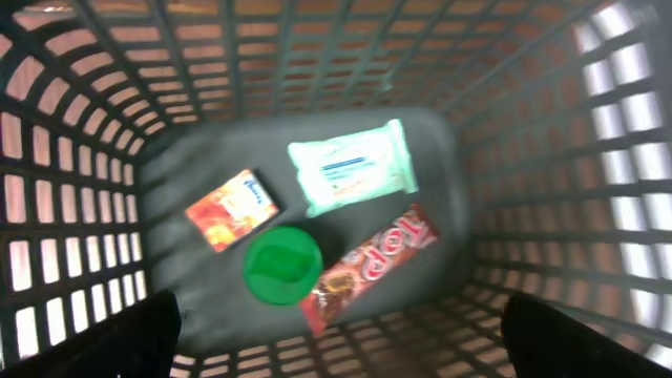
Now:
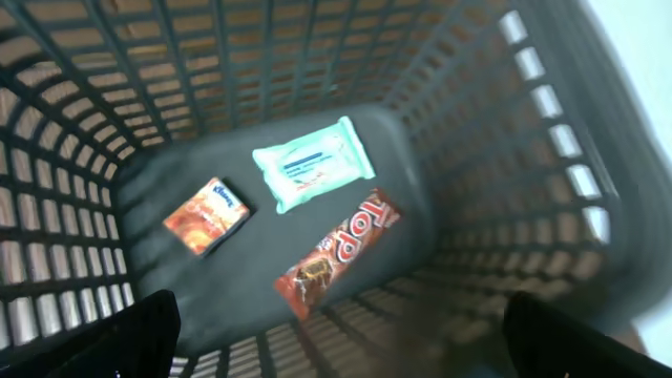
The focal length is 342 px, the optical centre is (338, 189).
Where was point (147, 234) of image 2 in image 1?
[167, 218]
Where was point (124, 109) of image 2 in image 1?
[160, 86]
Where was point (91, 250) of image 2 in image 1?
[107, 238]
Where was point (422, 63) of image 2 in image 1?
[497, 77]
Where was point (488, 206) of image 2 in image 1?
[541, 252]
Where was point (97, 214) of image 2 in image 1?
[117, 196]
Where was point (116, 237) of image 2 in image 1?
[134, 220]
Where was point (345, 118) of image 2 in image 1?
[395, 122]
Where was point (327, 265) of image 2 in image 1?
[351, 280]
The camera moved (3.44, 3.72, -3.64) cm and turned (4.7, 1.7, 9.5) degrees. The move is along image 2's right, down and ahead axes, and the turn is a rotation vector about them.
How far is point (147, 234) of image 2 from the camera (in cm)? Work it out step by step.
In image 1: (167, 218)
Lens distortion: small
Without the rotation = (167, 218) rotated by (-4.7, -1.7, -9.5) degrees = (161, 277)
Shift in y = 277 − 234 = 43 px
Pixels from centre = 277 − 189 = 88 px
Depth = (focal length × move down − pixels from centre × move ahead) / shift = (342 × 3.72 − 88 × (-3.64)) / 43 = (1272.24 − (-320.32)) / 43 = 1592.56 / 43 = 37.0 cm
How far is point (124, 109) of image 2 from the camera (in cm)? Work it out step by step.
In image 1: (160, 86)
Lens distortion: small
Without the rotation = (160, 86) rotated by (-4.7, -1.7, -9.5) degrees = (138, 146)
Shift in y = 146 − 109 = 37 px
Pixels from centre = 146 − 189 = -43 px
Depth = (focal length × move down − pixels from centre × move ahead) / shift = (342 × 3.72 − (-43) × (-3.64)) / 37 = (1272.24 − 156.52) / 37 = 1115.72 / 37 = 30.2 cm
